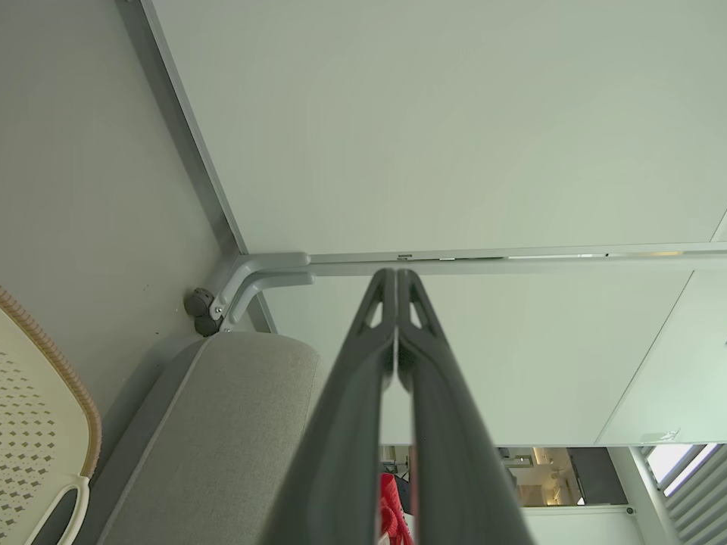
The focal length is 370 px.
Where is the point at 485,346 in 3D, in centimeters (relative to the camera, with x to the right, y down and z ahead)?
(37.3, 22.3, 112.4)

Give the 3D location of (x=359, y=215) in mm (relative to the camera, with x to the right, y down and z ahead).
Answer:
(-8, -135, 870)

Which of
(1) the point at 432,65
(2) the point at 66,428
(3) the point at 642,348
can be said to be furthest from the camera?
(3) the point at 642,348

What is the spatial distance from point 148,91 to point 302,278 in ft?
1.73

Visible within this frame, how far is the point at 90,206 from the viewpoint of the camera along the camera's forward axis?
1.995 feet

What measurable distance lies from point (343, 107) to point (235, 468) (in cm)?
63.7

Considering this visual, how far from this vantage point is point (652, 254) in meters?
0.86

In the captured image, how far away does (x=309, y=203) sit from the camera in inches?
33.89

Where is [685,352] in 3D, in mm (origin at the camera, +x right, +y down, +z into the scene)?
(988, 247, 1074)

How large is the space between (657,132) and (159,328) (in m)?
1.05

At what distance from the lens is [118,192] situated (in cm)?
66.4

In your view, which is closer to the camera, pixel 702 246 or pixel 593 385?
pixel 702 246

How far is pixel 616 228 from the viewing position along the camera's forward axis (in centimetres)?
82.4

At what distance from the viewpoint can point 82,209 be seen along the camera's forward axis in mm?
595

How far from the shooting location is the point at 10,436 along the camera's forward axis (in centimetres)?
43.4

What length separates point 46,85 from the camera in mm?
530

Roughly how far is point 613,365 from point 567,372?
0.461 ft

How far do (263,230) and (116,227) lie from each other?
32.3 cm

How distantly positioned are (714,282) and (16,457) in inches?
55.08

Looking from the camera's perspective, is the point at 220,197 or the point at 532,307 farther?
the point at 532,307

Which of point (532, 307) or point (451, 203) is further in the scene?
point (532, 307)

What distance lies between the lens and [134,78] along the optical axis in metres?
0.69

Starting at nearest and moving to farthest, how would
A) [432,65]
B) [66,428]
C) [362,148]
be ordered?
[66,428] → [432,65] → [362,148]
